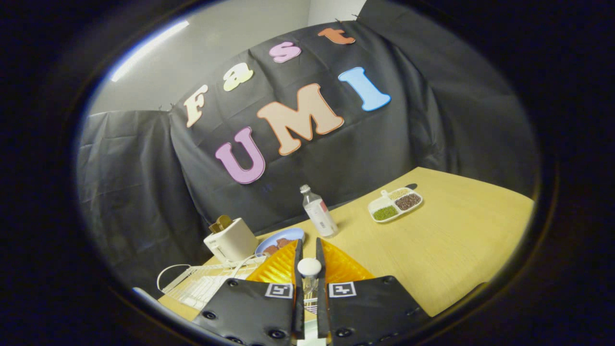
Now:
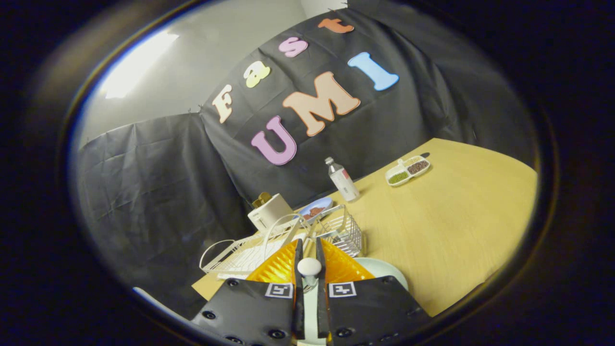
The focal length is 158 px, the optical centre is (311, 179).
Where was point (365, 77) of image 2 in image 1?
[355, 94]
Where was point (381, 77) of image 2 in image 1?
[372, 96]
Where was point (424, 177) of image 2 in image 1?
[415, 213]
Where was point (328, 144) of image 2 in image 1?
[301, 166]
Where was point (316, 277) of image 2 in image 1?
on the gripper
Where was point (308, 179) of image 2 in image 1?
[274, 203]
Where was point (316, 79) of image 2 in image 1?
[300, 90]
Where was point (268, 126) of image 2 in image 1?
[236, 137]
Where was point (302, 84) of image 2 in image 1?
[283, 94]
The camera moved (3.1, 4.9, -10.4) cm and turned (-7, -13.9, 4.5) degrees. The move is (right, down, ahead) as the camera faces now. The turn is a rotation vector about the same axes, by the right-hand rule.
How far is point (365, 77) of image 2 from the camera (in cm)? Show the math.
In image 1: (355, 94)
Lens distortion: too large to triangulate
Depth by eye ≈ 62.6 cm
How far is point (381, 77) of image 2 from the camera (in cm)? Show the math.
In image 1: (372, 96)
Lens distortion: too large to triangulate
Depth by eye ≈ 58.4 cm
